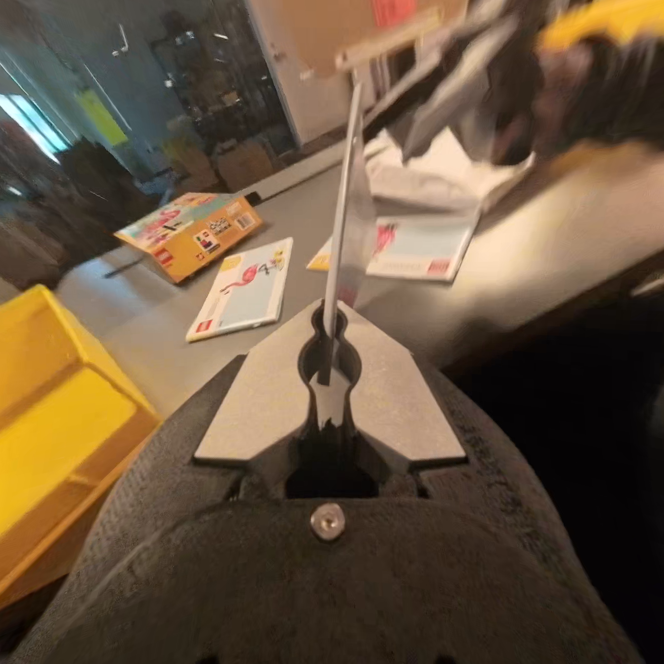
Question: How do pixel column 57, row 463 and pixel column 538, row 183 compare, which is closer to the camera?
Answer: It's pixel column 57, row 463.

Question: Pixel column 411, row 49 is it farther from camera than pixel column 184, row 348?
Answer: Yes.

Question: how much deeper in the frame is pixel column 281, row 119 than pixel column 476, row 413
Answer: Looks like 366.8 centimeters.

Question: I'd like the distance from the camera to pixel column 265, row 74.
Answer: Roughly 344.6 centimeters from the viewpoint.

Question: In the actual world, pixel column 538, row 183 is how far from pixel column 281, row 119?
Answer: Looks like 441.4 centimeters.

